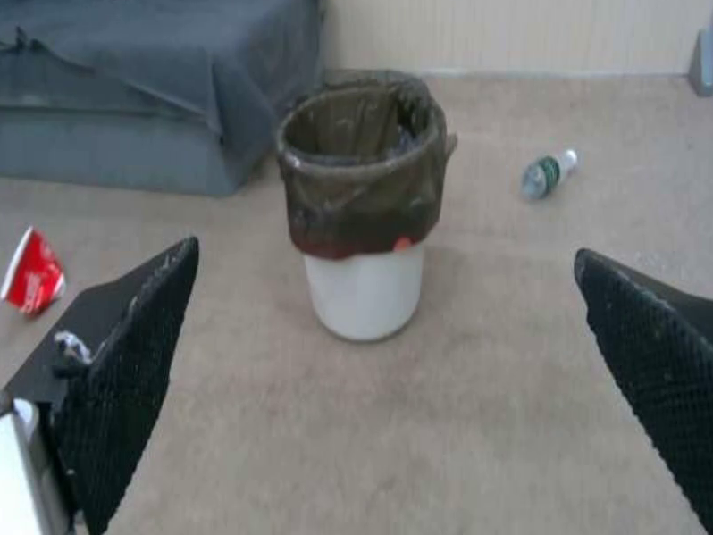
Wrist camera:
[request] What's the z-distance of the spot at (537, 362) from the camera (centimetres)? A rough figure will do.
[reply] 68 centimetres
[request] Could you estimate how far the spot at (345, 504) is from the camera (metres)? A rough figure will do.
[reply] 0.54 metres
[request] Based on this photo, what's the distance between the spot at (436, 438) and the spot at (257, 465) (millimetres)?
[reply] 241 millimetres
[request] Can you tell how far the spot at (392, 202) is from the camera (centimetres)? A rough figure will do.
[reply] 60 centimetres
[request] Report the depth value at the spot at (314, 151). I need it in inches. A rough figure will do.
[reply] 30 inches
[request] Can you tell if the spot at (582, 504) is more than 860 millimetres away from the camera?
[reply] No
